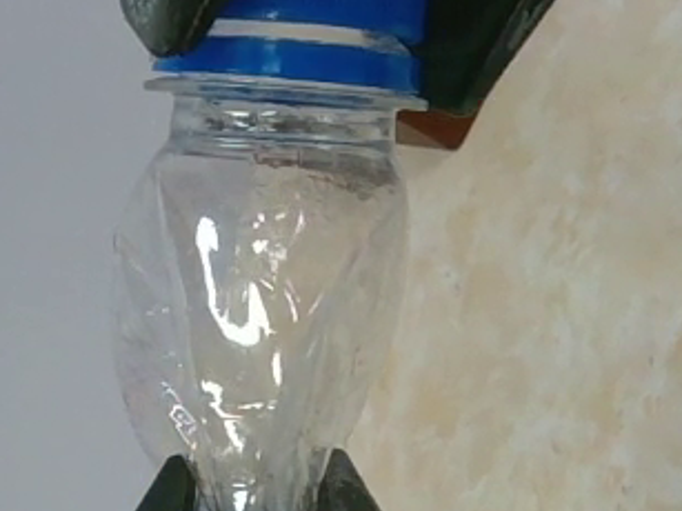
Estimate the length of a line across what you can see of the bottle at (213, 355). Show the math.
Actual span: about 3.3 cm
Endpoints: (117, 339), (369, 381)
Span in the image = sqrt((369 - 117)^2 + (381 - 339)^2) = 255 px
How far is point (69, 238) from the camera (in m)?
0.690
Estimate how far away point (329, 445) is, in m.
0.119
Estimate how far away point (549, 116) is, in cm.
42.8
